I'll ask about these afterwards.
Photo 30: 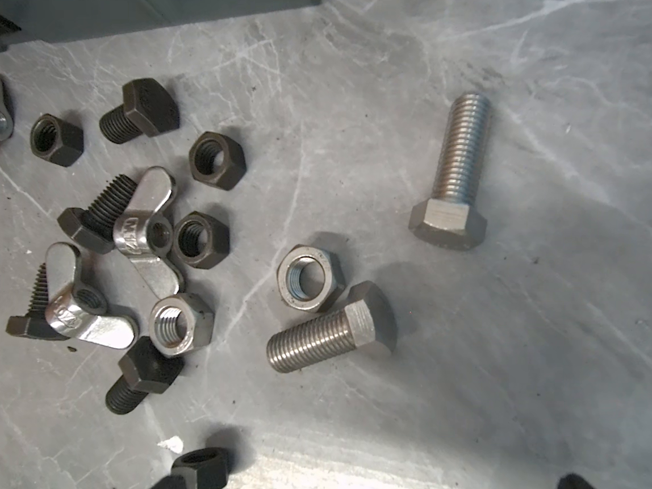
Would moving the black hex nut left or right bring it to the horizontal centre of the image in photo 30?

Right.

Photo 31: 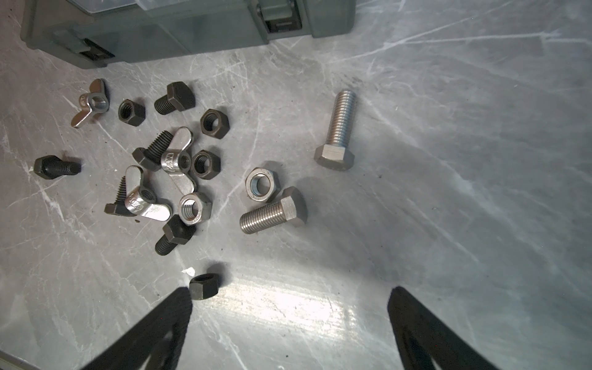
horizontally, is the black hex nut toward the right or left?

Left.

